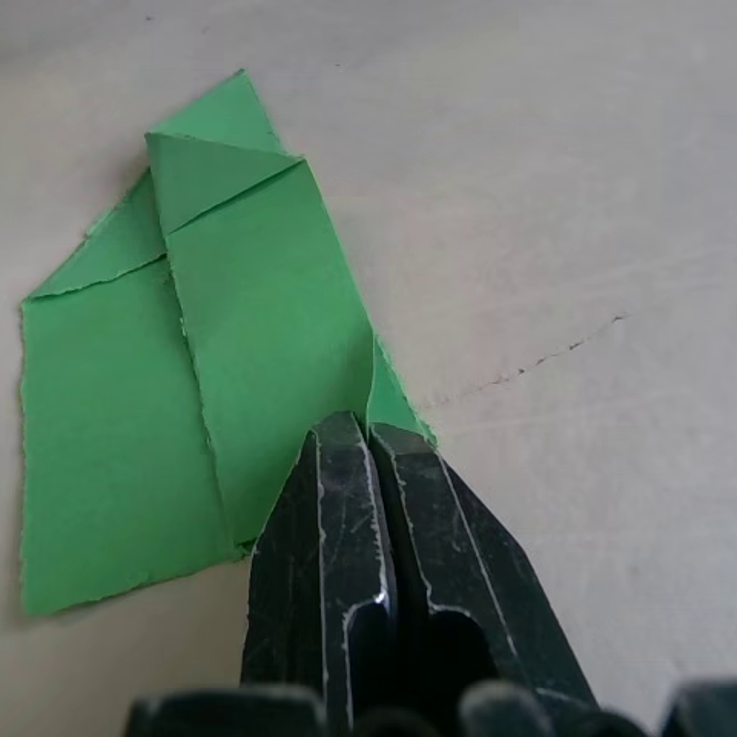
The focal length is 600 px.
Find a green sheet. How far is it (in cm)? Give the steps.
Position in the image: (201, 330)
Opposite edges: (25, 412), (346, 266)
Size in pixels = sqrt((346 - 25)^2 + (412 - 266)^2) = 353 px
Physical size: about 7.4 cm
Distance = focal length * physical size / size in pixels = 600 * 7.4 / 353 = 12.6 cm
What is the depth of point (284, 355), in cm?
11.9
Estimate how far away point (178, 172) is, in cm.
15.0
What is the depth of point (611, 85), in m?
0.141
